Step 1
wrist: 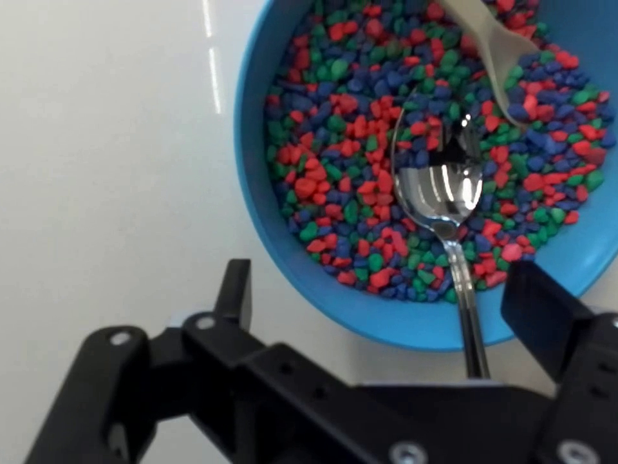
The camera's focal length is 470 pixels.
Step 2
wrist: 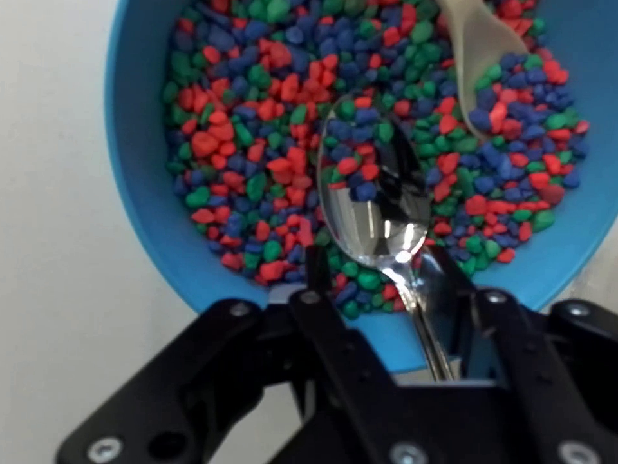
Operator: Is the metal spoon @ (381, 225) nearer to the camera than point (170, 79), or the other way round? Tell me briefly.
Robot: Point (170, 79) is closer.
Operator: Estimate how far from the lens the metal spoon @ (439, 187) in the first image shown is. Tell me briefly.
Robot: About 0.210 m from the camera.
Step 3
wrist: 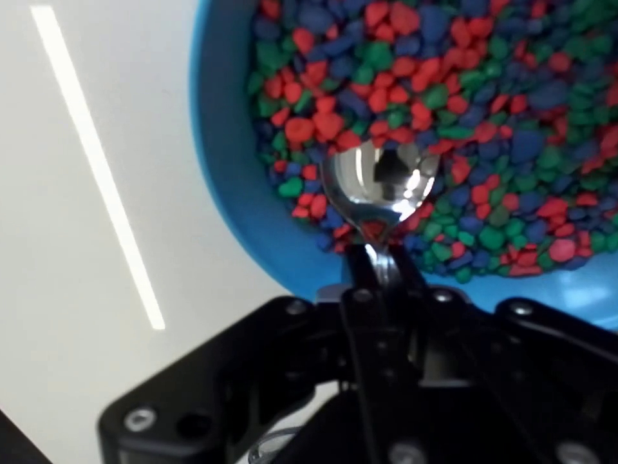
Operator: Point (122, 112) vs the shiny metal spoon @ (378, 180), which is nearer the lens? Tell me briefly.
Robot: That's the shiny metal spoon @ (378, 180).
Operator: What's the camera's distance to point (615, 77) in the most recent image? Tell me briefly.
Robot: Approximately 0.133 m.
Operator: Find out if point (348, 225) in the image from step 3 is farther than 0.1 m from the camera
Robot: yes
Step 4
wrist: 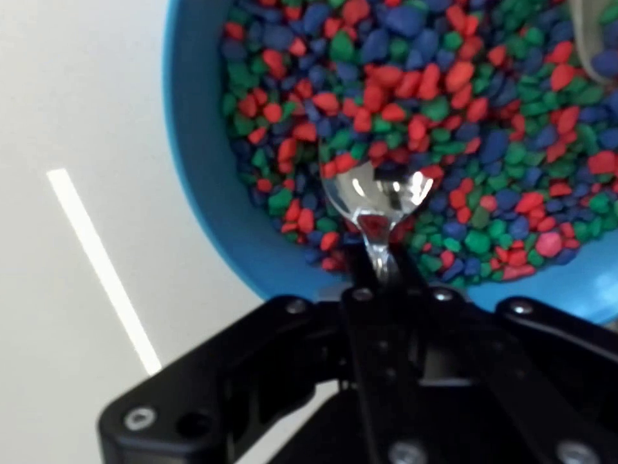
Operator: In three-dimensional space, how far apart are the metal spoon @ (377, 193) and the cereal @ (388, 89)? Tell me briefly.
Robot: Roughly 0.034 m in a straight line.
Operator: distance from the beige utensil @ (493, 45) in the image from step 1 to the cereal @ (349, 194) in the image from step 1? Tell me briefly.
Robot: About 0.084 m apart.
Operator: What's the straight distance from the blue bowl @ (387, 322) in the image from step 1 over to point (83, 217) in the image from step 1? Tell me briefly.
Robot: Roughly 0.151 m in a straight line.
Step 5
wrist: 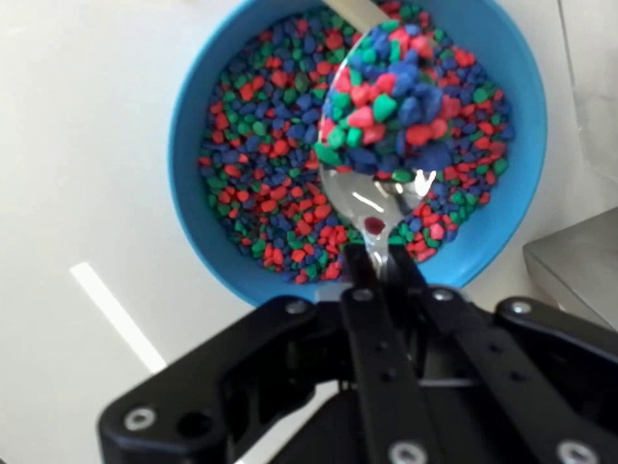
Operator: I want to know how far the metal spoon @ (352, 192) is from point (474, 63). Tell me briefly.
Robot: ~0.110 m
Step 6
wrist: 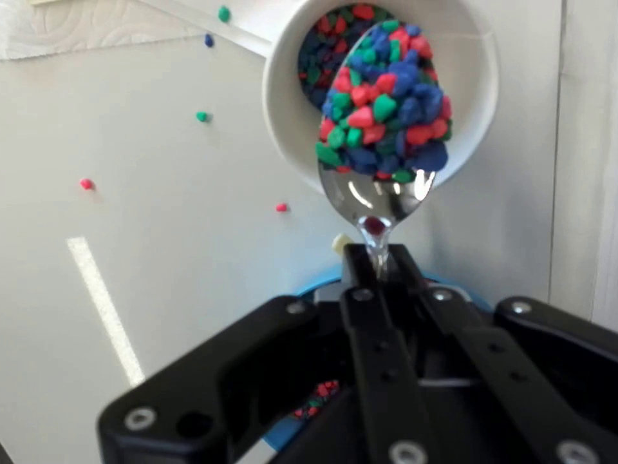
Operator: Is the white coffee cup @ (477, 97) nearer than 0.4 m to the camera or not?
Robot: yes
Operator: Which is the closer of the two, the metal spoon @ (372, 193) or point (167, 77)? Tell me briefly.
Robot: The metal spoon @ (372, 193) is closest.
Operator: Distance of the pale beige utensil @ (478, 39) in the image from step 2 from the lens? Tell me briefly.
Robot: That's 0.165 m.
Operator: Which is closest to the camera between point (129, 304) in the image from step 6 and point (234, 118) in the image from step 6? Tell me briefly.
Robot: I'd say point (234, 118) in the image from step 6.
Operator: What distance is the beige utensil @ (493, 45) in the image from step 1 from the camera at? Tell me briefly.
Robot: 0.198 m or so.
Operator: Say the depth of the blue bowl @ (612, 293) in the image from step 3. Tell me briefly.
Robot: Roughly 0.173 m.
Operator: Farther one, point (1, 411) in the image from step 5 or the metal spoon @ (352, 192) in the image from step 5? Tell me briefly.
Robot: Point (1, 411) in the image from step 5 lies farther out.
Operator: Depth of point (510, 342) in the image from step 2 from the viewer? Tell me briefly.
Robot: 0.101 m from the camera.
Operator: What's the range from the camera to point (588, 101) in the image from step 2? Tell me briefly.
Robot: I'd estimate 0.175 m.
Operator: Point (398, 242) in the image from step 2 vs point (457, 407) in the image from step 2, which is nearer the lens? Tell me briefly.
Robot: point (457, 407) in the image from step 2
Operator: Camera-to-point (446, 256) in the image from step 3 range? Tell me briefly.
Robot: About 0.179 m.
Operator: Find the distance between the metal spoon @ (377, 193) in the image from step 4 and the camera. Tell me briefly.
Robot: Its depth is about 0.160 m.
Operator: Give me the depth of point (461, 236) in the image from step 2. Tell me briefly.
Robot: 0.190 m.
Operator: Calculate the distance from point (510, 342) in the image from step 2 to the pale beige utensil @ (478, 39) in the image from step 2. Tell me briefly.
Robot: Around 0.111 m, point to point.
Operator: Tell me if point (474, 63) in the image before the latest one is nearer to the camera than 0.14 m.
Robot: no
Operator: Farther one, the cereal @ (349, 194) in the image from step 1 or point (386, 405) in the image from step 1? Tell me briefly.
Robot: The cereal @ (349, 194) in the image from step 1 is deeper.
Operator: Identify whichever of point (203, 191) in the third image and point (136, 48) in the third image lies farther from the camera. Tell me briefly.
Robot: My answer is point (203, 191) in the third image.
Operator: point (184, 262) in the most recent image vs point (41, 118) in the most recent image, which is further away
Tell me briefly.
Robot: It would be point (184, 262) in the most recent image.
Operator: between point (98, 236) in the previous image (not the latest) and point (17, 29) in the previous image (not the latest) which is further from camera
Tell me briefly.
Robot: Point (98, 236) in the previous image (not the latest).
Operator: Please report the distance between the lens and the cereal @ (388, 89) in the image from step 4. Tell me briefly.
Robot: Its depth is about 0.144 m.
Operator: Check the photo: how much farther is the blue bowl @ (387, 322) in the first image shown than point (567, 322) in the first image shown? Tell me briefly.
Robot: Around 0.066 m, I think.
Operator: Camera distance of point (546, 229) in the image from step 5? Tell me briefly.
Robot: Its depth is about 0.322 m.
